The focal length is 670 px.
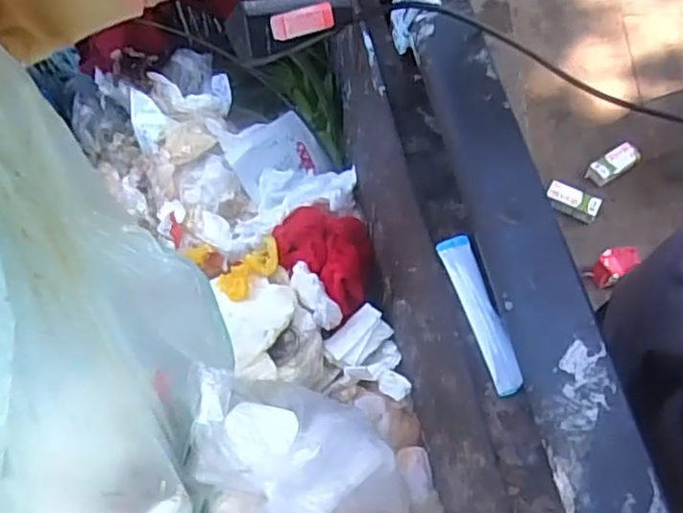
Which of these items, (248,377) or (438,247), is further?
(248,377)

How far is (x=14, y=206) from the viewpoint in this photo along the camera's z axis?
0.353 meters

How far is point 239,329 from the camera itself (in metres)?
0.649

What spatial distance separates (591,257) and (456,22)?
1124 millimetres

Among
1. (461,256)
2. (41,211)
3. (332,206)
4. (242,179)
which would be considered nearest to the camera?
(41,211)

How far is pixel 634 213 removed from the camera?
1.499m

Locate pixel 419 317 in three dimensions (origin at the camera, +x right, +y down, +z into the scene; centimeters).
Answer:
(6.3, 4.9, 53.2)

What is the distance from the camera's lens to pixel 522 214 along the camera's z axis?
16.64 inches

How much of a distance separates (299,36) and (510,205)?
6.54 inches

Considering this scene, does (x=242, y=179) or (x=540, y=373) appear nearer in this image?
(x=540, y=373)

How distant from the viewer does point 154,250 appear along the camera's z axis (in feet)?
1.509

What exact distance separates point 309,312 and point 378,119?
201 millimetres

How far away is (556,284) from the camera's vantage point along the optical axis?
401 mm

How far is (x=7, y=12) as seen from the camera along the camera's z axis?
36.1 centimetres

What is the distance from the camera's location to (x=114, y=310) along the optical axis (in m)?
0.453

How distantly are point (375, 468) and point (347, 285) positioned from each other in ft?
0.691

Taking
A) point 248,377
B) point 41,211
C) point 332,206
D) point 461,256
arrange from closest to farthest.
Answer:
point 41,211 < point 461,256 < point 248,377 < point 332,206

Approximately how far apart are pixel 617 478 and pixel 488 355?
0.120m

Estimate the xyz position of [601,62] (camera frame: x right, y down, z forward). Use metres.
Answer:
(0.646, -0.477, 1.654)

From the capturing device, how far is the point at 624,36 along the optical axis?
1.744 m

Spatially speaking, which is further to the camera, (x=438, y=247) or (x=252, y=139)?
(x=252, y=139)

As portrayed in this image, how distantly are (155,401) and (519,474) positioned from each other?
0.865 feet

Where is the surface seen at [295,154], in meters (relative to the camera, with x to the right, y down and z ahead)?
(-0.054, -0.123, 0.823)
